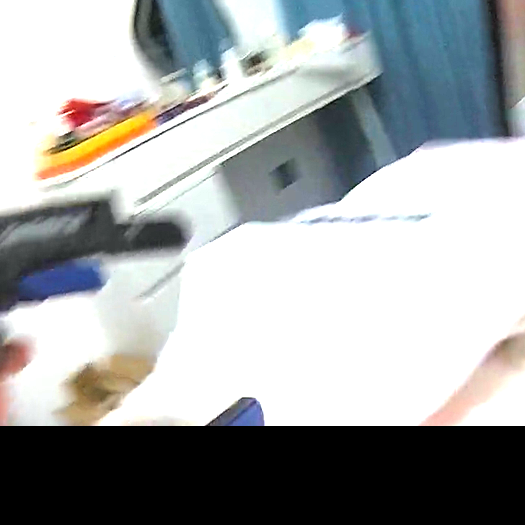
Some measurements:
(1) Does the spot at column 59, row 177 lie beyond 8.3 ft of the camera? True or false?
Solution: false
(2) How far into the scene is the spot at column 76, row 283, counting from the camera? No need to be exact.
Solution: 1 ft
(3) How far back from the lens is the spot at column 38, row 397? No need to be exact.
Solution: 5 ft
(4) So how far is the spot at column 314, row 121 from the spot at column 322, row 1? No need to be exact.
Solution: 2 ft
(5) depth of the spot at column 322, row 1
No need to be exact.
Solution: 7 ft
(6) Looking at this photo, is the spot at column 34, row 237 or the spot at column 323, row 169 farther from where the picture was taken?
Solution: the spot at column 323, row 169
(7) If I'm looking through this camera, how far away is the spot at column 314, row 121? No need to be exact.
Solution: 8 ft
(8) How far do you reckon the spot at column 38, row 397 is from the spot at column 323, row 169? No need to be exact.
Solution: 5 ft
